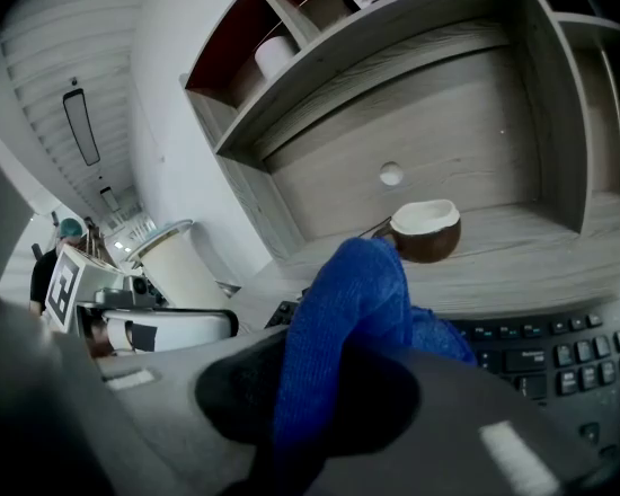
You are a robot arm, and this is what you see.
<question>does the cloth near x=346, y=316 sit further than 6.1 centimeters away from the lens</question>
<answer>Yes.</answer>
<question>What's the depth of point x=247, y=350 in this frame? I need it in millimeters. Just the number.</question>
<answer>67</answer>
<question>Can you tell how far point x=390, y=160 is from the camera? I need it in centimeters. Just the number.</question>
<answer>30.1</answer>
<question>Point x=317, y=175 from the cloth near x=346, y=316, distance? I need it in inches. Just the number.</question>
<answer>15.5</answer>
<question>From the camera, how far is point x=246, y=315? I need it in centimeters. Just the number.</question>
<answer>32.0</answer>
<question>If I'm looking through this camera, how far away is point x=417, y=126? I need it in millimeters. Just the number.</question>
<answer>238</answer>
